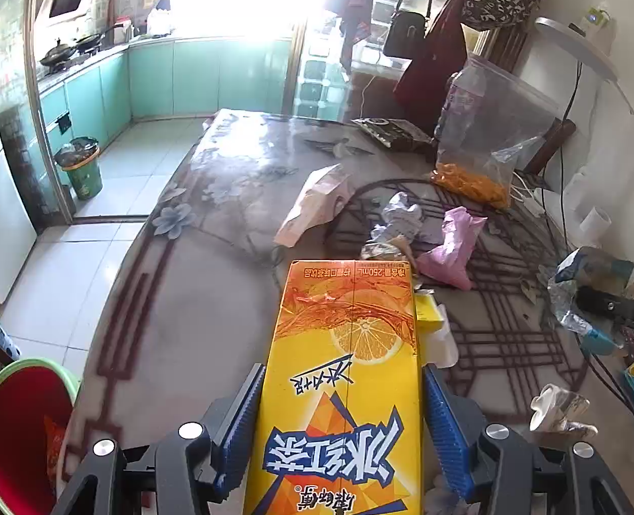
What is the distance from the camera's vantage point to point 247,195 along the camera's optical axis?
42.0 centimetres

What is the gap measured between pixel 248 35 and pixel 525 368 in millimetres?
2570

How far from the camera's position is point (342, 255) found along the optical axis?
362 mm

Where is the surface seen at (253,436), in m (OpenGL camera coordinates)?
(-0.021, -0.056, -0.086)

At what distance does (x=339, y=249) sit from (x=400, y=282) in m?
0.244

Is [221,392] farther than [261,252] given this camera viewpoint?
No

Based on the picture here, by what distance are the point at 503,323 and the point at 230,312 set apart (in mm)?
315

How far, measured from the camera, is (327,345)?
0.359ft

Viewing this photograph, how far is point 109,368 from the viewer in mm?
227

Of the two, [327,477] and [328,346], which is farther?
[328,346]

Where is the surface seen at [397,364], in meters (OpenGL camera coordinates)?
(0.028, -0.037, -0.101)

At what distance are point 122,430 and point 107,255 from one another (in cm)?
135.6

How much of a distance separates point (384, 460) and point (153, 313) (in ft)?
0.885

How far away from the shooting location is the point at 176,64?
1992 millimetres

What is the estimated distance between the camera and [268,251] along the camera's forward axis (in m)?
0.351

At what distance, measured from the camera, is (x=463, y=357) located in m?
0.285

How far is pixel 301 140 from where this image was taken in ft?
1.841

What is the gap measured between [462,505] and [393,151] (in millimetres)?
592

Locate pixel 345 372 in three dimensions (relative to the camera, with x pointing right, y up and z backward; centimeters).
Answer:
(0.9, -3.9, -10.1)

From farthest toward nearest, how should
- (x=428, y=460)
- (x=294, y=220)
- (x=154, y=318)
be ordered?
(x=294, y=220) > (x=154, y=318) > (x=428, y=460)

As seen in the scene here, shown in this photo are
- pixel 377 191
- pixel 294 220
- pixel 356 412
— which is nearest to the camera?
pixel 356 412

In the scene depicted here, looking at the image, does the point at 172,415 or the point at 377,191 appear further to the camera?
the point at 377,191

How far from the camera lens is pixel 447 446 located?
7.1 centimetres
